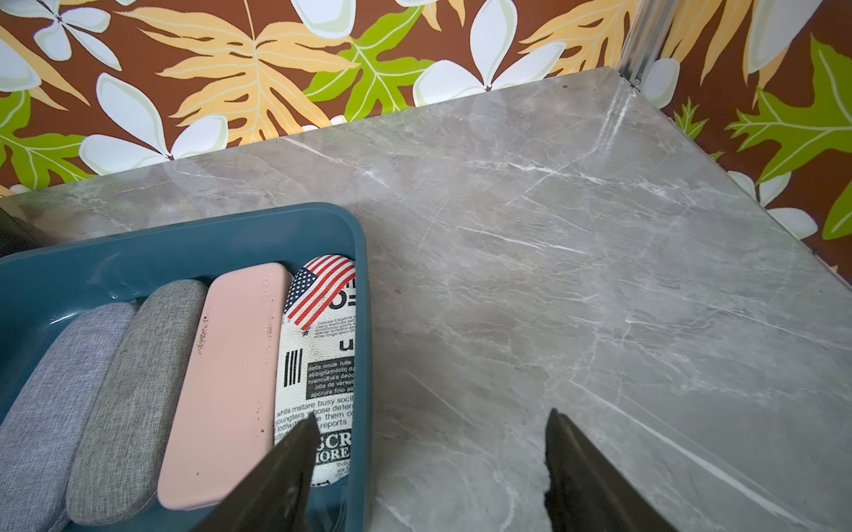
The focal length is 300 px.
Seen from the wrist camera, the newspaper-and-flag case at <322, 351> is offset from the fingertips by 0.075 m left.
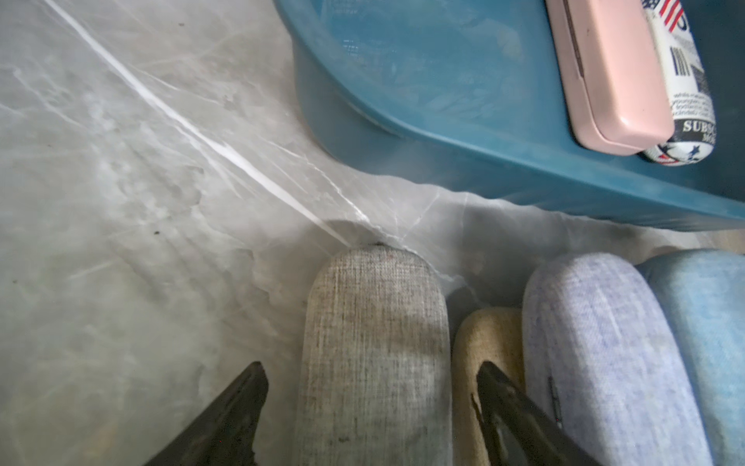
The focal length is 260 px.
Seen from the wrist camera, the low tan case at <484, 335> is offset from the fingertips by 0.052 m right.
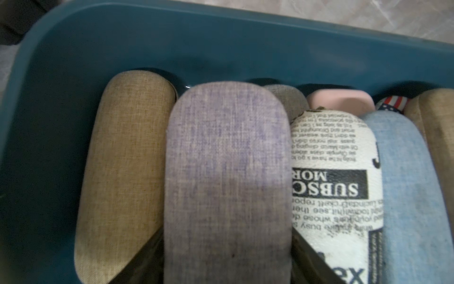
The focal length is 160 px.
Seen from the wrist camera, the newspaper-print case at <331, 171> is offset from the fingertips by 0.059 m right.
